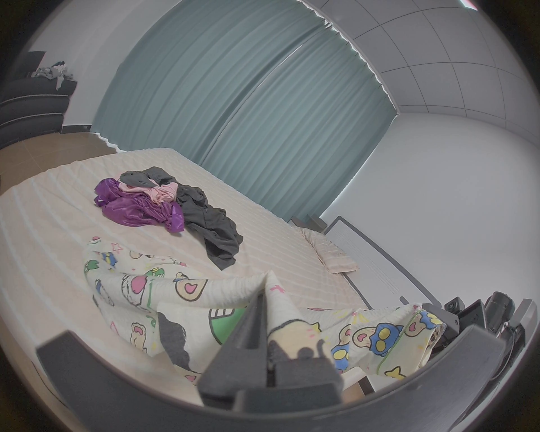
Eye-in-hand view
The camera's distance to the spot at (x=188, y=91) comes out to 1.08 m.
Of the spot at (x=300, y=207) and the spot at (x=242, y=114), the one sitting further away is the spot at (x=300, y=207).
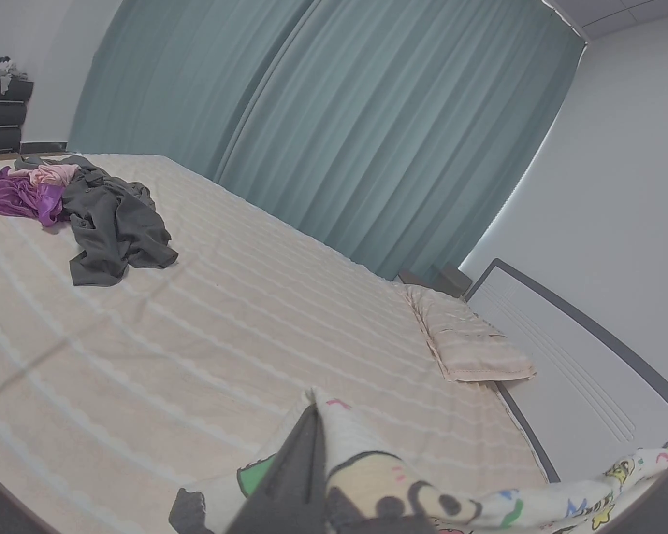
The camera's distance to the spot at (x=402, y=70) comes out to 1.26 m.
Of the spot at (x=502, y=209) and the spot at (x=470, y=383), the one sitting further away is the spot at (x=502, y=209).
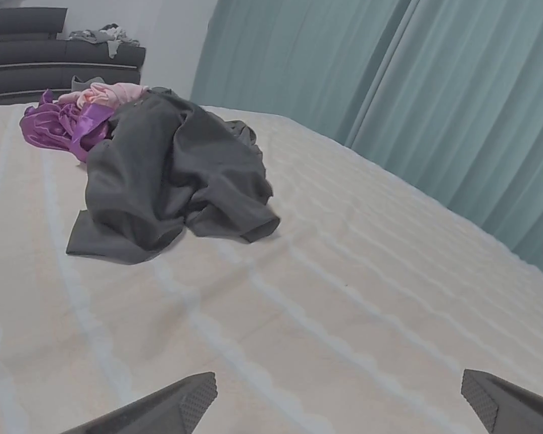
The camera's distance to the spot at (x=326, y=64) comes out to 1.42 m.
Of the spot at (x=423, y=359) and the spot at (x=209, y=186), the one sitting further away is the spot at (x=209, y=186).
